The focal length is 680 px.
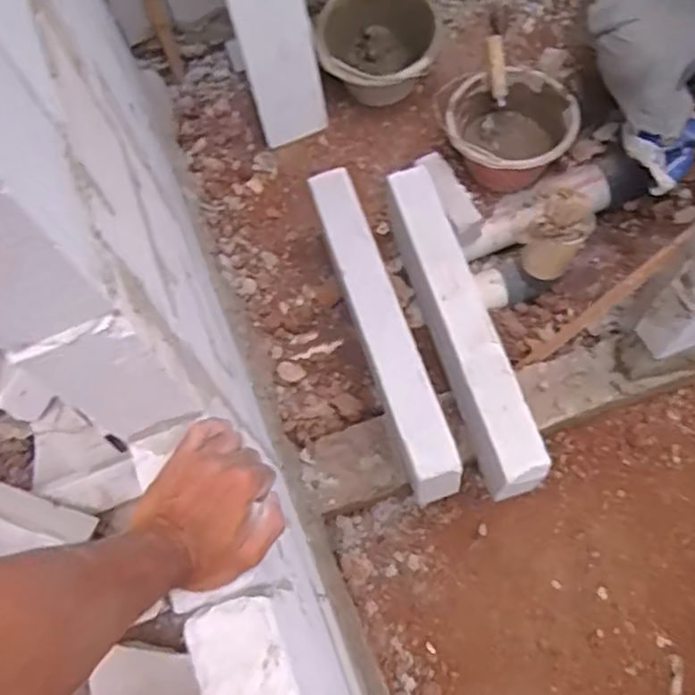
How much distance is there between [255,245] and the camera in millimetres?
1379

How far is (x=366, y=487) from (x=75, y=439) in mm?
510

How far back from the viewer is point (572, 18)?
1487 millimetres

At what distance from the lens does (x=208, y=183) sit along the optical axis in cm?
139.5

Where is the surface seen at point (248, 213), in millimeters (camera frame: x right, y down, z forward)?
(-202, -275, 1387)

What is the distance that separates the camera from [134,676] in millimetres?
1085

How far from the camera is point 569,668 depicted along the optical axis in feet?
3.97

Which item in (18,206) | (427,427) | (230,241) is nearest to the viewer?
(18,206)

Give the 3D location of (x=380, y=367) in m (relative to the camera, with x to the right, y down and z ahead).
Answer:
(0.052, 0.032, 1.076)

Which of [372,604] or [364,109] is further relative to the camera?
[364,109]

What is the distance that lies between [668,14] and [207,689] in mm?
1089

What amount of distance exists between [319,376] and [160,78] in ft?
2.44

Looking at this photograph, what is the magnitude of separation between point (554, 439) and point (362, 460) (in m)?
0.40

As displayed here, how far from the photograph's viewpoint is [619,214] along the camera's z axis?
1429 millimetres

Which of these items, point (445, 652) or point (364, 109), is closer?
point (445, 652)

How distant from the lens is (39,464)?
3.929 feet

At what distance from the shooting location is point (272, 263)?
136.8 centimetres

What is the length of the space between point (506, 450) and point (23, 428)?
0.83 m

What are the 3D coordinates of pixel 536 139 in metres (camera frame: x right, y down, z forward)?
(0.379, -0.416, 1.360)

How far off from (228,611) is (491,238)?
1009 millimetres

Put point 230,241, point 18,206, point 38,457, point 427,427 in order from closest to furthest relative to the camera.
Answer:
point 18,206 → point 427,427 → point 38,457 → point 230,241

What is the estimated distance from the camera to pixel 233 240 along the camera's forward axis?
1.38 m
